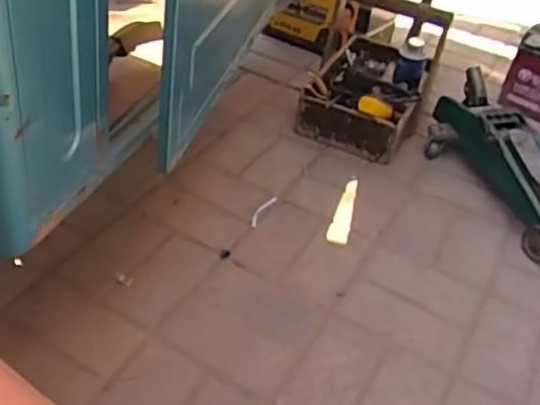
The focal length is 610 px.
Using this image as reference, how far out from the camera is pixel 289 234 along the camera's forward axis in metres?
1.08

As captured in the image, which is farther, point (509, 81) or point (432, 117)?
point (509, 81)

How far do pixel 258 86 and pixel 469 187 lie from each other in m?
0.53

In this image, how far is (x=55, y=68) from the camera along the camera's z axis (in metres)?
0.58

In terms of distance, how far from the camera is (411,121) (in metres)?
1.34

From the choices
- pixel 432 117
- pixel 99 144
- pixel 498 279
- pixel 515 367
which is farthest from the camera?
pixel 432 117

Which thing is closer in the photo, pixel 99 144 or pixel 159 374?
pixel 99 144

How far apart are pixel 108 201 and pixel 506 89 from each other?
1000 mm

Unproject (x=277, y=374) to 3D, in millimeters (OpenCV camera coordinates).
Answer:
(10, 243, 862)

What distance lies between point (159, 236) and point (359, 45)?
2.449 ft

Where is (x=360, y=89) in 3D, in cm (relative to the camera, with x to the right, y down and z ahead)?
(19.2, -24.1, 131.9)

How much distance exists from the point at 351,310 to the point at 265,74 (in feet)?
2.34

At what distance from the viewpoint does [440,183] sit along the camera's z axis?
4.029 feet

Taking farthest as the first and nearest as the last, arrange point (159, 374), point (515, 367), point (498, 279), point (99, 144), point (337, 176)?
1. point (337, 176)
2. point (498, 279)
3. point (515, 367)
4. point (159, 374)
5. point (99, 144)

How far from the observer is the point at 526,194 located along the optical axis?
44.49 inches

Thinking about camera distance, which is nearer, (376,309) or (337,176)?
(376,309)

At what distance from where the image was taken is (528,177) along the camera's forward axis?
3.678 feet

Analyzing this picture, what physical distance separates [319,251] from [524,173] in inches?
15.92

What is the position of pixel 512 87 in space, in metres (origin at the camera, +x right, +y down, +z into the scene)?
(0.575, -0.273, 1.484)

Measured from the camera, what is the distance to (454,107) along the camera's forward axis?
4.221ft

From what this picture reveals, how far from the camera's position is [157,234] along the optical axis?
1.04m

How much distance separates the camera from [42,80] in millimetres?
570

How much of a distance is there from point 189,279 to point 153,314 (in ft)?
0.28
